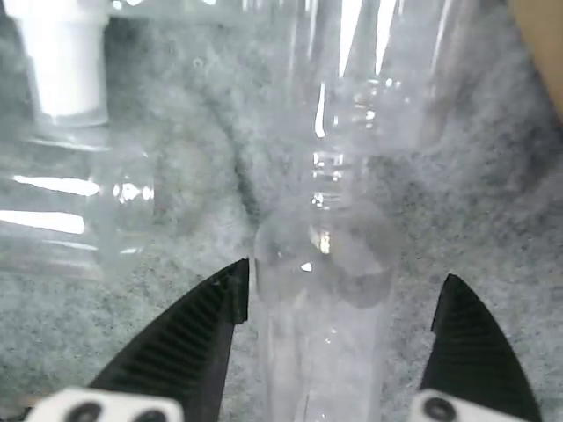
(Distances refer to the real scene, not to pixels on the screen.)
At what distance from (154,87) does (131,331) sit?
10.0 cm

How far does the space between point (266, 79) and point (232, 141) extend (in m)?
0.02

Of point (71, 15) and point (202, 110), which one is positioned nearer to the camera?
point (71, 15)

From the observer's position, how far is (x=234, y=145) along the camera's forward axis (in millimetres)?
127

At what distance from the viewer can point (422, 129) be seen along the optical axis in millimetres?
124

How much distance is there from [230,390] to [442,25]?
163 millimetres

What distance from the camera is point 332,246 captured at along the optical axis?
12.9 cm

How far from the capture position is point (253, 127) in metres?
0.12

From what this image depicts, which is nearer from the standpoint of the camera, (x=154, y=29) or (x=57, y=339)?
(x=154, y=29)

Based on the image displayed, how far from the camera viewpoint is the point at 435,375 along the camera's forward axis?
84 mm

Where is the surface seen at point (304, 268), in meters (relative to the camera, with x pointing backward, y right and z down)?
(-0.132, 0.005, 0.019)

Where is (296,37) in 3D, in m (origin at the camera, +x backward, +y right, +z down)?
(-0.113, 0.002, -0.050)

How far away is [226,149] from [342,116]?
38mm

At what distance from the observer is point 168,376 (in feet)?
0.28

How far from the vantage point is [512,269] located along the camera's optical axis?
145 millimetres

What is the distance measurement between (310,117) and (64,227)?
3.75 inches

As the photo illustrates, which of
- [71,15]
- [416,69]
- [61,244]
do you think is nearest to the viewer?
[71,15]

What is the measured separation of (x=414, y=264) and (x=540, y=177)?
50 millimetres

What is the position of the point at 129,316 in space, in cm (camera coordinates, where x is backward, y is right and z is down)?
(-15.9, -6.4, 4.2)

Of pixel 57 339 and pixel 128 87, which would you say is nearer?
pixel 128 87

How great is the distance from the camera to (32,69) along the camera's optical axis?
3.95 inches

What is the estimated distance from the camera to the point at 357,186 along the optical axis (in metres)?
0.13

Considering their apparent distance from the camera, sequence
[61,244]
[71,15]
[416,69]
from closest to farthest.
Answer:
[71,15], [416,69], [61,244]
